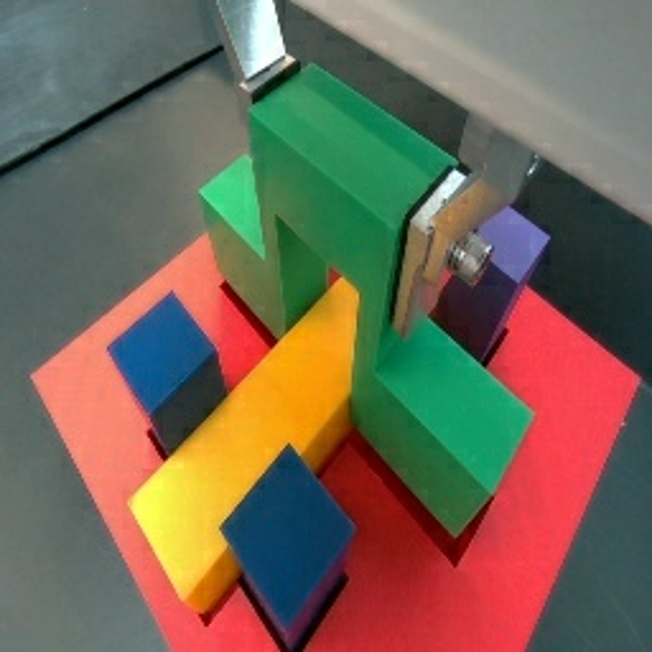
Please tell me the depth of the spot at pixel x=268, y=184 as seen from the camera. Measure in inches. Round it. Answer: 6 in.
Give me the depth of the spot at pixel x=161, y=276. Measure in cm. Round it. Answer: 24 cm.
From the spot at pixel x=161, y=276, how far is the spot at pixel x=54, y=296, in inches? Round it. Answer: 5 in.
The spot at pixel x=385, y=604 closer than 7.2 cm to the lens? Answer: No.
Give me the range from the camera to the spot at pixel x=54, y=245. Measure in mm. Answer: 316 mm.
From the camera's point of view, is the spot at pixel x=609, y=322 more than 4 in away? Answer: Yes.
